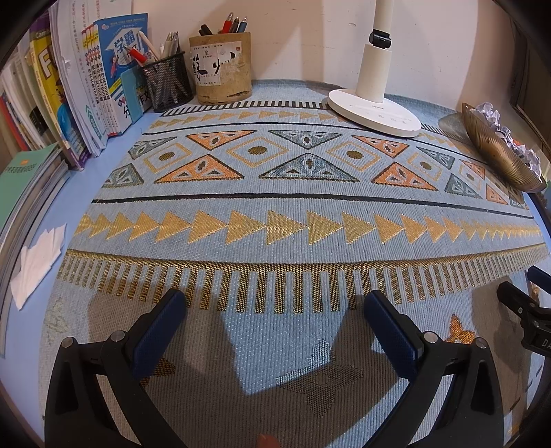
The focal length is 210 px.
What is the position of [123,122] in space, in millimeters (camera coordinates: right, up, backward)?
(-253, 184, -261)

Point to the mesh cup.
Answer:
(169, 83)

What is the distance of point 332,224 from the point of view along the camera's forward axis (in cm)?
15.2

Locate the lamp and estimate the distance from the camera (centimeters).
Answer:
(375, 103), 28.1 centimeters

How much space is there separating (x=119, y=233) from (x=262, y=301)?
13.1 cm

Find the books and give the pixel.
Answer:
(90,90)

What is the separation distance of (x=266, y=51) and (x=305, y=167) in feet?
0.964

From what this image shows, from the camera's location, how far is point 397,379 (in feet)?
0.281

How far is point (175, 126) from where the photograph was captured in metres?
0.257

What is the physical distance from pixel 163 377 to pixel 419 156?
1.117 feet

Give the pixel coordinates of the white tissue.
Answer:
(38, 262)

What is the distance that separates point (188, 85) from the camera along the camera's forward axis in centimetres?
30.4

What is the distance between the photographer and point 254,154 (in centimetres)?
20.5

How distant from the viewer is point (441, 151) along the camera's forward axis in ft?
0.782

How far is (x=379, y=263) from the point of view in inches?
5.22

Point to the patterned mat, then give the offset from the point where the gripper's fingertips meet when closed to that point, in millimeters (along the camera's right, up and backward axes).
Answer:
(276,207), offset (3, 53, -31)

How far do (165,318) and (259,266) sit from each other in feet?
0.217

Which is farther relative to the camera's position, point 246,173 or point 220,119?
point 220,119

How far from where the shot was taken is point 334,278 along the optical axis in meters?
0.127

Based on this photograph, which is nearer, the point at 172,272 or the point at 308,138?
the point at 172,272

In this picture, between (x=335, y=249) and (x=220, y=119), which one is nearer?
(x=335, y=249)

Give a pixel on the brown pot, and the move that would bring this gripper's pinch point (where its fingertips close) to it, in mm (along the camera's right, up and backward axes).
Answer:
(222, 69), offset (-76, 279, -117)

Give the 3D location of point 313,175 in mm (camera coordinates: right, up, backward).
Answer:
(37, 50, -185)
